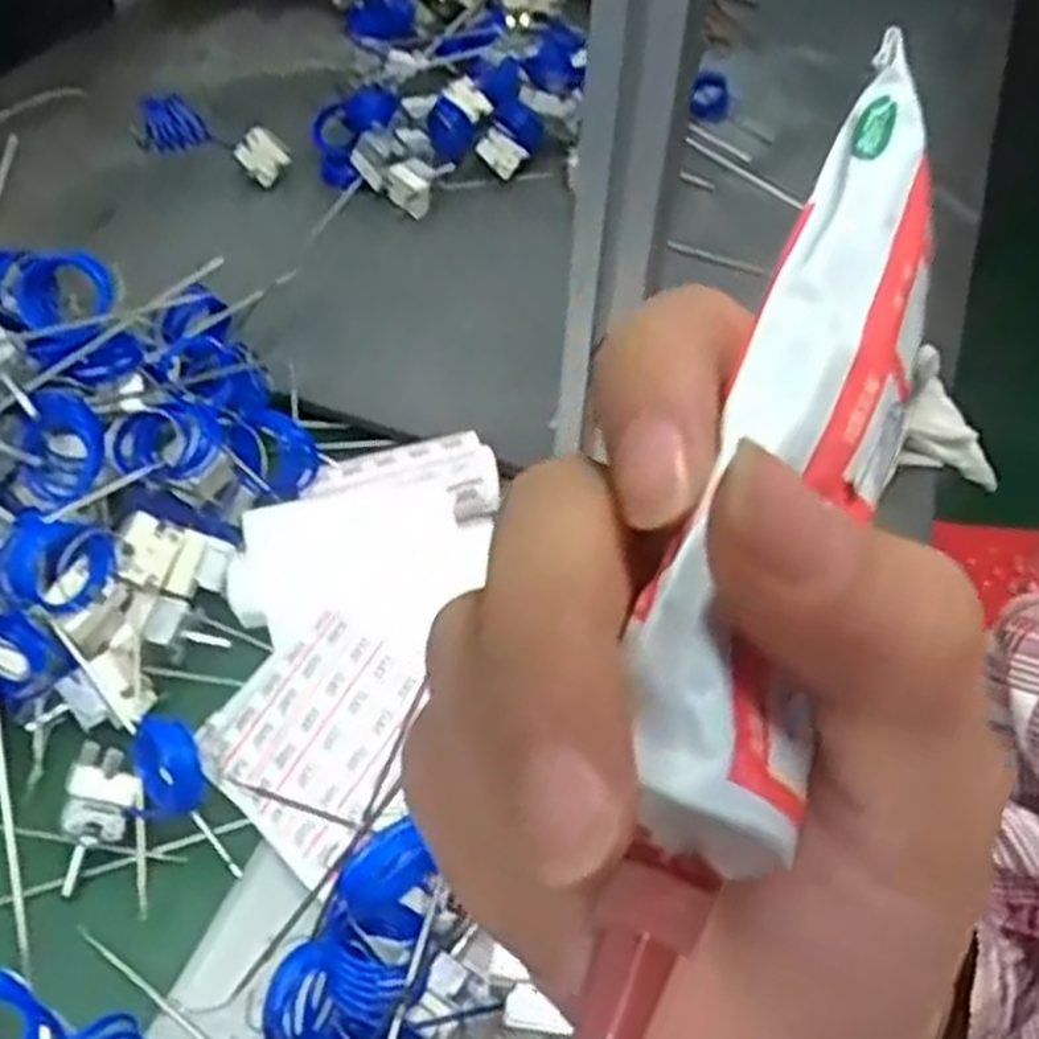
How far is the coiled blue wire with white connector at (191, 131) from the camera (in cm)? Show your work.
Edges: (140, 113), (290, 164)
Real span ≈ 12.6 cm
Apparent span = √((290 − 140)² + (164 − 113)²) = 158 px
Focal length ≈ 1030 px
Distance = focal length × real span / apparent span = 1030 × 12.6 / 158 = 82.1 cm
